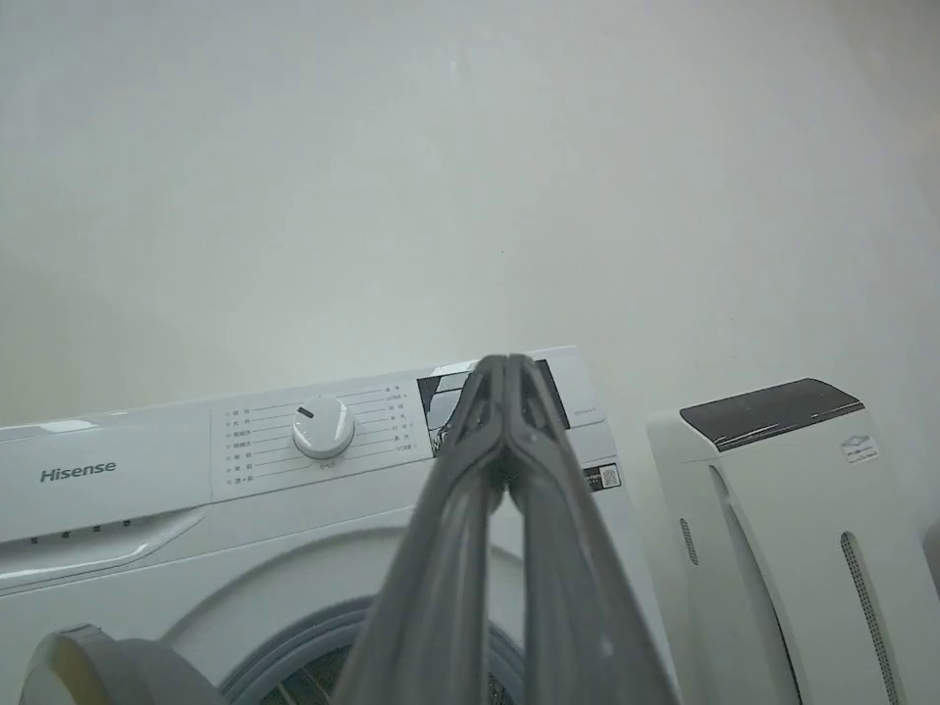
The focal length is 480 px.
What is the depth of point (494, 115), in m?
1.201
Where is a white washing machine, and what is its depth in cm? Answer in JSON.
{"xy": [88, 508], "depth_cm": 37.7}
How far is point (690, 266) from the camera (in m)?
1.208
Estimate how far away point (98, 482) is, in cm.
38.8
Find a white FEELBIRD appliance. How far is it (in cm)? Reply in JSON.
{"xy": [793, 528], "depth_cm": 74.0}
